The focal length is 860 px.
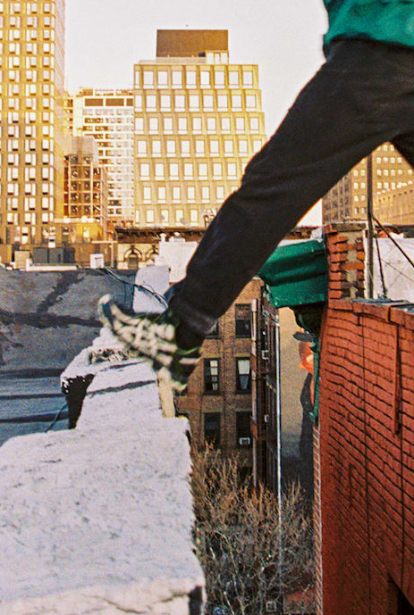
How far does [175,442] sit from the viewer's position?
249cm

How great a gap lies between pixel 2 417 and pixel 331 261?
3614mm

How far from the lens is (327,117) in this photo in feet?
7.34

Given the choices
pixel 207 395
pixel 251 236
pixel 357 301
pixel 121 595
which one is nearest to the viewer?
pixel 121 595

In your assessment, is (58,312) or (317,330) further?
(317,330)

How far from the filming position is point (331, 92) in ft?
7.29

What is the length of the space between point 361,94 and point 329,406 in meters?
5.54

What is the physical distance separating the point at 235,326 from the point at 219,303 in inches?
1573

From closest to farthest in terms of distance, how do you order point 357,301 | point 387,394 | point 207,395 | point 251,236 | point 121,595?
1. point 121,595
2. point 251,236
3. point 387,394
4. point 357,301
5. point 207,395

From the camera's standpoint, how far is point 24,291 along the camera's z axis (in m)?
6.77

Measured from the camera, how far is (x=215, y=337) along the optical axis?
37865mm

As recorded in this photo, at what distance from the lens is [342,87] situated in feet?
7.28

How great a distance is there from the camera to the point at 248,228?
230cm

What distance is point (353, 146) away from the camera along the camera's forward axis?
2.26 metres

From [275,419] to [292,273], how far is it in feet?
81.0

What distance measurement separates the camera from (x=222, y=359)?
4203 centimetres

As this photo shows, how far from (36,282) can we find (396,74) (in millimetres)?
5092

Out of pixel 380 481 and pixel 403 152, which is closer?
pixel 403 152

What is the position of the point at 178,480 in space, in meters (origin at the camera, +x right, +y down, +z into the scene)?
(-0.06, 0.40, 2.12)

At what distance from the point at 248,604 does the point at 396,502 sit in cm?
1958

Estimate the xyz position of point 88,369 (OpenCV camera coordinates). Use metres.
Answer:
(-0.57, 0.29, 4.33)

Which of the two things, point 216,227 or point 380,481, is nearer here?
point 216,227

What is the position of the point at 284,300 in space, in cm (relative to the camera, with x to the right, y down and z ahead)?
(74, -7, 817)
